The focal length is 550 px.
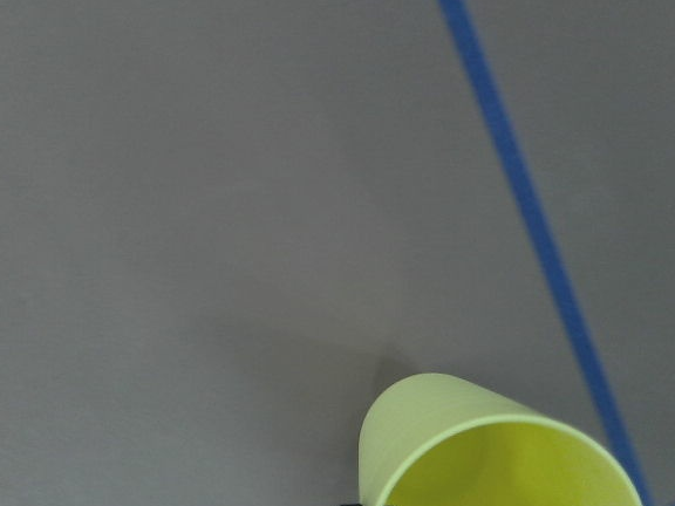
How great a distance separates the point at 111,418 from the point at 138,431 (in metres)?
0.012

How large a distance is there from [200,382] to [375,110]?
0.128 m

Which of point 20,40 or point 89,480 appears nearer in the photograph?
point 20,40

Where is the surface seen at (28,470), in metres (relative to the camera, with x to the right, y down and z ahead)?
(-0.119, 0.084, 0.209)

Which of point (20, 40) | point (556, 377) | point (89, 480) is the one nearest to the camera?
point (20, 40)

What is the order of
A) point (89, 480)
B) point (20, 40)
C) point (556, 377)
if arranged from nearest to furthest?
point (20, 40)
point (89, 480)
point (556, 377)

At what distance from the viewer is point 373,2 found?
0.687 ft

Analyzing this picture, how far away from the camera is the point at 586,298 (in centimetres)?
24.7

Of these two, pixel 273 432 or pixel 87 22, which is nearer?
pixel 87 22

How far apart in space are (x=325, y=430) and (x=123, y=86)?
158 millimetres

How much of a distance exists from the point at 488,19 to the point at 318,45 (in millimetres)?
70

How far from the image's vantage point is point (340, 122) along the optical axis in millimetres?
213

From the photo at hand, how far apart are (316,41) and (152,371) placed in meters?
0.143

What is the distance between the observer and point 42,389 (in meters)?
0.206

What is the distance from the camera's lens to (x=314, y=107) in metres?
0.210

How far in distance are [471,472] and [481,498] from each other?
0.036 feet

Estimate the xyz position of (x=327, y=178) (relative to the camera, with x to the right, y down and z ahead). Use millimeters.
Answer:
(-4, -29, 215)

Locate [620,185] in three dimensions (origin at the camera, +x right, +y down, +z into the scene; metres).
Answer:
(0.124, -0.030, 0.240)

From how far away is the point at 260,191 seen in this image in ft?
0.692

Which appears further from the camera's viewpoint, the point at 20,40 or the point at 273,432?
the point at 273,432

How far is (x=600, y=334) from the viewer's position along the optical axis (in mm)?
251

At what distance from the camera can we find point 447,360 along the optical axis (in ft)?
0.771

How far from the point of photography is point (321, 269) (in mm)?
219
